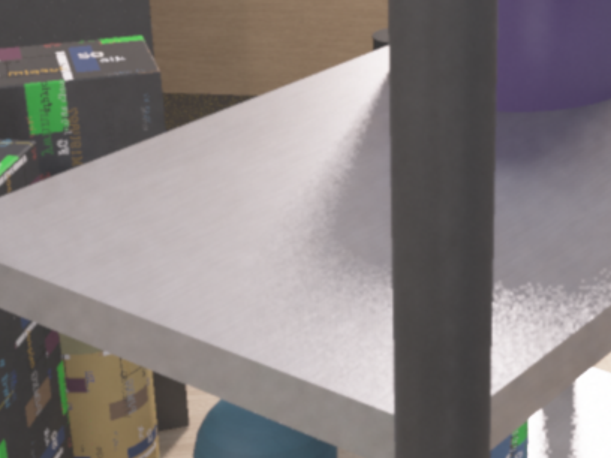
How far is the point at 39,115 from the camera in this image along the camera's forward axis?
0.660m

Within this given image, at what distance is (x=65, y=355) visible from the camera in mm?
641

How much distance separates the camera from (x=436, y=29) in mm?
259

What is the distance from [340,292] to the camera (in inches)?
14.62

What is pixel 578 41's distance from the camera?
489 mm

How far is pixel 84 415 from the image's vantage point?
653 millimetres

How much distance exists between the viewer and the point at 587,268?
37.8cm

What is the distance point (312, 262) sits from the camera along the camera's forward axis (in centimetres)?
38.9

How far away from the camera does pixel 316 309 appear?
0.363 meters
